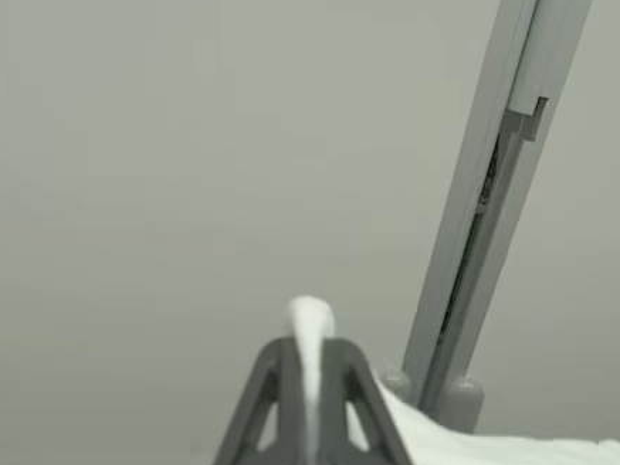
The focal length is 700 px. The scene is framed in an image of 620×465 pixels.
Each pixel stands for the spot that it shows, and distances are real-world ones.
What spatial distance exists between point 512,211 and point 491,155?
2.17 inches

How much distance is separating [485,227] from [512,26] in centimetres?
16.9

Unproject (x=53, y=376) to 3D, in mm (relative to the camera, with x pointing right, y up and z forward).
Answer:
(-221, -125, 594)

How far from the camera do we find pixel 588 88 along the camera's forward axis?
582 millimetres

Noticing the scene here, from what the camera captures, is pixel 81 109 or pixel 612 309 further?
pixel 612 309

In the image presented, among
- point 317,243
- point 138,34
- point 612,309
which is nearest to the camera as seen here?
point 138,34

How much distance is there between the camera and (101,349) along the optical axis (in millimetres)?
593

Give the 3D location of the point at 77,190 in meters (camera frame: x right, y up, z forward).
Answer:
(-0.179, 0.031, 0.545)

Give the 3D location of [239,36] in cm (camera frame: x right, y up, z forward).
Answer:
(-5.1, 14.3, 52.8)

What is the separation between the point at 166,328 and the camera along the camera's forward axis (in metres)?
0.597

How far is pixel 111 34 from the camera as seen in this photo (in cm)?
51.3

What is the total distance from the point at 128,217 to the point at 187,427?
208mm

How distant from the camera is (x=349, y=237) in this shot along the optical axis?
0.596 meters

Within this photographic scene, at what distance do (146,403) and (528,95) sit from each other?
424 mm

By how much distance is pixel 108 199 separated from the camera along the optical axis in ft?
1.810

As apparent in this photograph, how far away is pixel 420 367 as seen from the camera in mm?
658

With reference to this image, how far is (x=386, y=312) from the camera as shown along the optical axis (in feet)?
2.055

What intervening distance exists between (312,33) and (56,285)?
0.285m

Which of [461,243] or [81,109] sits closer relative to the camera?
[81,109]

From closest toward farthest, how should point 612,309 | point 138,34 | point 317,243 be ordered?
point 138,34
point 317,243
point 612,309

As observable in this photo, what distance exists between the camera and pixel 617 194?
619 mm

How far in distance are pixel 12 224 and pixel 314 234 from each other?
9.41 inches

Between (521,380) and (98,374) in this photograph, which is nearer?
(98,374)
